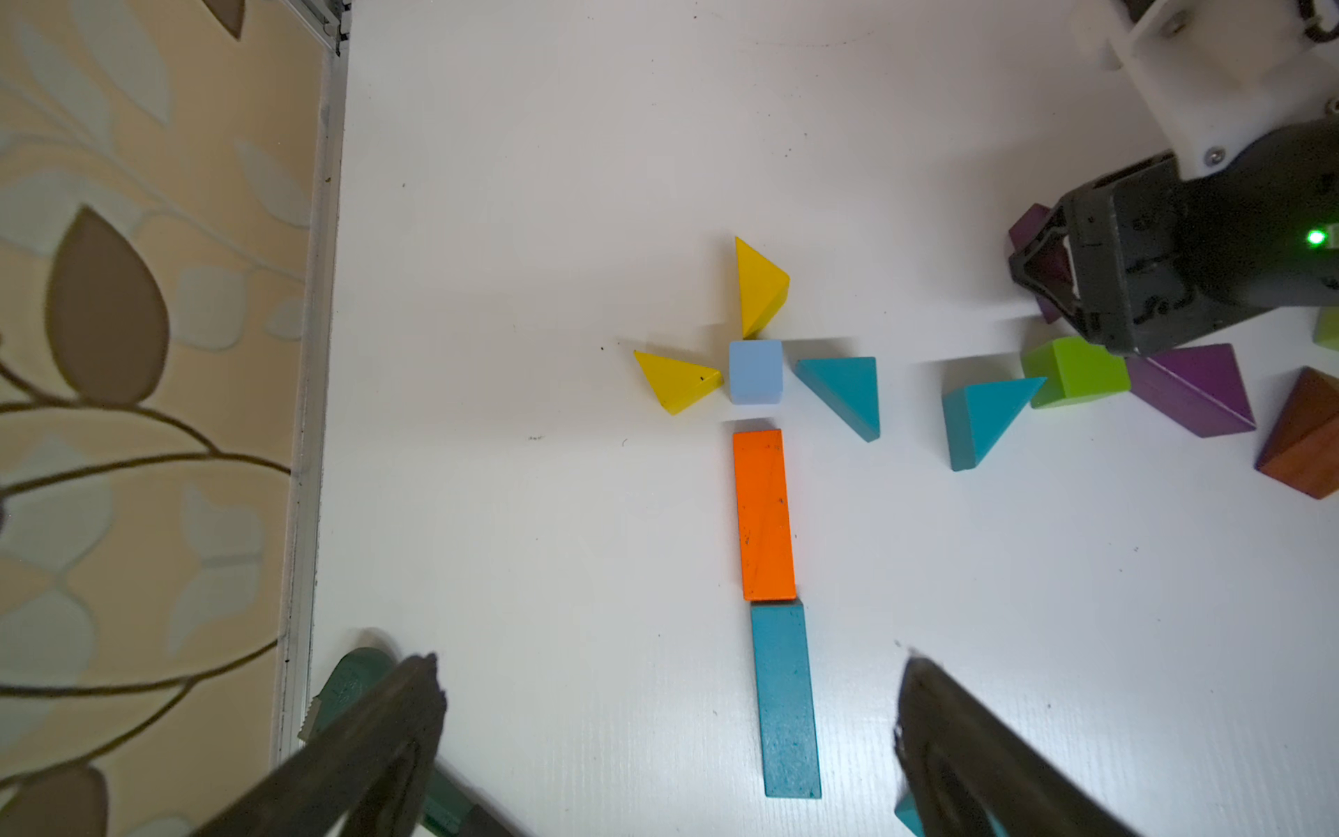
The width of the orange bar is 2.8 centimetres.
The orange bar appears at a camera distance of 27.1 centimetres.
